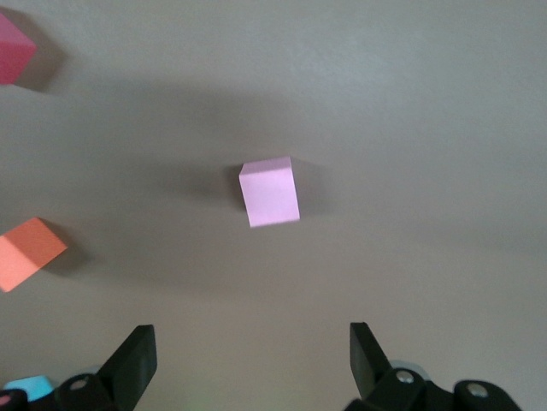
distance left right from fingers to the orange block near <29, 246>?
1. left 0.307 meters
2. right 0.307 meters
1. left 0.307 meters
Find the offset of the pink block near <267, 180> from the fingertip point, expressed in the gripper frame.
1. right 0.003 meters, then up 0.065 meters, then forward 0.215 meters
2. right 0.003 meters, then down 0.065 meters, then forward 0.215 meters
1. right 0.003 meters, then up 0.065 meters, then forward 0.215 meters
